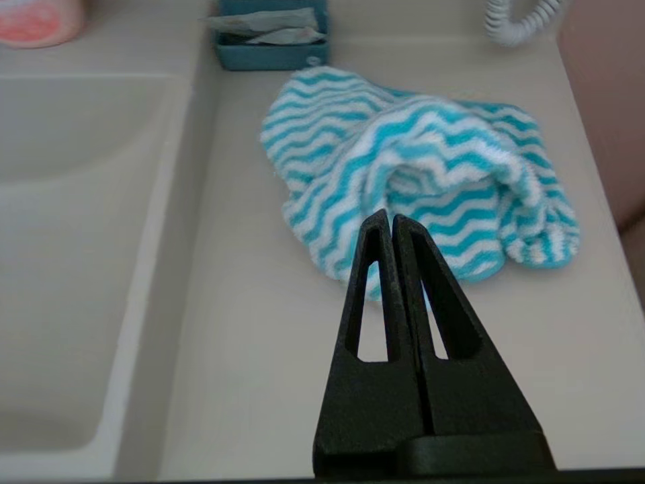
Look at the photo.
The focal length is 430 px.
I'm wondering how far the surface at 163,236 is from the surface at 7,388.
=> 20.0 centimetres
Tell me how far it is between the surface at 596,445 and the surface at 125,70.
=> 47.3 centimetres
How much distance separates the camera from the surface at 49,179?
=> 48.3 centimetres
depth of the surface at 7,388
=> 38.5 centimetres
